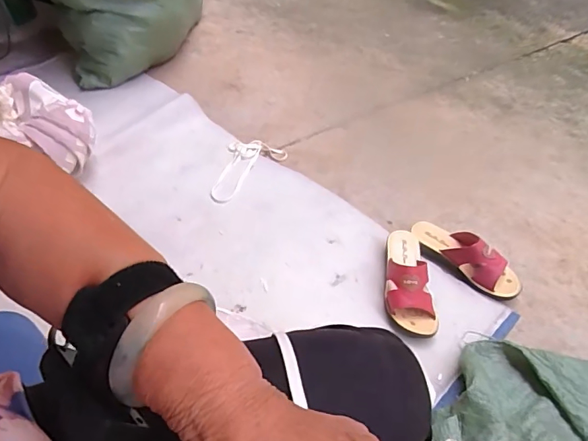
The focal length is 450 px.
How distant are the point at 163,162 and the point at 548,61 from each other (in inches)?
50.34

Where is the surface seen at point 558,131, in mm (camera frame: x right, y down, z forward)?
(725, -244, 1254)

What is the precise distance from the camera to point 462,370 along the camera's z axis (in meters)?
0.74

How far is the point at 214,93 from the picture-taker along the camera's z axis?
1360mm

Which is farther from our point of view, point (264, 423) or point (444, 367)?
point (444, 367)

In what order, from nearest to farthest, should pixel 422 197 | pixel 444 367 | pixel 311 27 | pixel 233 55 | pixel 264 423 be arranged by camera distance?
pixel 264 423 < pixel 444 367 < pixel 422 197 < pixel 233 55 < pixel 311 27

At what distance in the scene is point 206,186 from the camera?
3.612 ft

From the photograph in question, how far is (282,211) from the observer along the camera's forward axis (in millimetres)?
1018

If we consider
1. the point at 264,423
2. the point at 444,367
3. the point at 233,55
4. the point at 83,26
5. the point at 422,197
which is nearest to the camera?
the point at 264,423

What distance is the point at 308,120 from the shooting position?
127.5 cm

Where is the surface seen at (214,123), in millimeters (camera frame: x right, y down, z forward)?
(-223, -271, 1230)

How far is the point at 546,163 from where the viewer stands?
117.6 centimetres

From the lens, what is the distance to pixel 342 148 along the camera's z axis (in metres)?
1.20

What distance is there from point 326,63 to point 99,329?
1445mm

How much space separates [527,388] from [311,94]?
0.97 m

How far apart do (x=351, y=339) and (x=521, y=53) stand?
1.57 meters

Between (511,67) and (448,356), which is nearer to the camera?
(448,356)

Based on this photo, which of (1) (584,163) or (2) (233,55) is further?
(2) (233,55)

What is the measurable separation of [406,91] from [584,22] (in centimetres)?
76.5

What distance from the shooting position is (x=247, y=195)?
1061 millimetres

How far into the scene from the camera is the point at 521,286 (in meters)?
0.88

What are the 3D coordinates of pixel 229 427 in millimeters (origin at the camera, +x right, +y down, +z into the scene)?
(-26, 84, 180)

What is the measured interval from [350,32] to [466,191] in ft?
2.61
